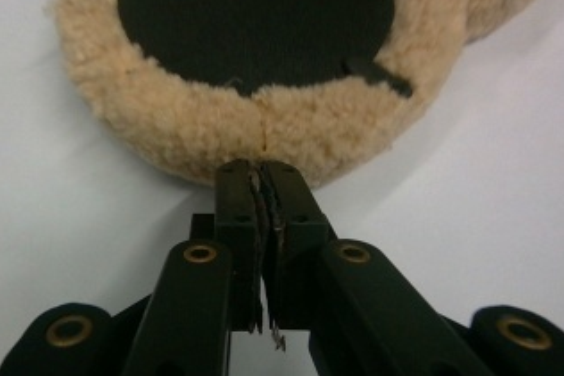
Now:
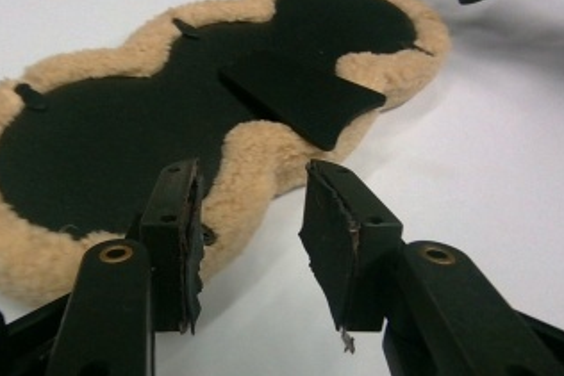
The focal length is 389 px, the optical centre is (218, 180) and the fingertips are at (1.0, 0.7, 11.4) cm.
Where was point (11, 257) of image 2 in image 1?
[178, 116]
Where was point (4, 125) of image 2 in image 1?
out of view
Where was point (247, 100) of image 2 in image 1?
out of view
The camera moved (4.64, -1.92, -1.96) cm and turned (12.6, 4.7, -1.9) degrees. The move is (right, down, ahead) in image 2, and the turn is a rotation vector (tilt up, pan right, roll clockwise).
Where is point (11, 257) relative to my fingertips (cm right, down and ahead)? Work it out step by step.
Same point in image 1: (178, 116)
Lens distortion: small
Without the rotation = (178, 116) rotated by (-12.6, -4.7, 1.9) degrees = (147, 200)
Disparity in x = 147 - 11 = 136 px
Pixels from centre = 147 - 218 = -71 px
Depth = (focal length · move right - pixels from centre · move ahead) / disparity = (389 · 4.64 - (-71) · (-1.96)) / 136 = (1804.96 - 139.16) / 136 = 1665.8 / 136 = 12.2 cm
Right of the camera = (x - centre x) · depth / focal length = (11 - 218) · 12.2 / 389 = -6.5 cm
Down from the camera = (y - centre y) · depth / focal length = (257 - 180) · 12.2 / 389 = 2.4 cm
From the fingertips = (right, down, depth) - fingertips = (-6.5, 2.4, 12.2) - (1.0, 0.7, 11.4) = (-7.5, 1.7, 0.8) cm
Between the fingers? no
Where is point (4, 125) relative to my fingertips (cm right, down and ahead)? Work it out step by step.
Same point in image 1: out of view, so can't triangulate
Estimated depth ≈ 15.8 cm
Right of the camera = (x - centre x) · depth / focal length = (4 - 218) · 15.8 / 389 = -8.7 cm
Down from the camera = (y - centre y) · depth / focal length = (125 - 180) · 15.8 / 389 = -2.2 cm
From the fingertips = (right, down, depth) - fingertips = (-8.7, -2.2, 15.8) - (1.0, 0.7, 11.4) = (-9.7, -2.9, 4.4) cm
Between the fingers? no
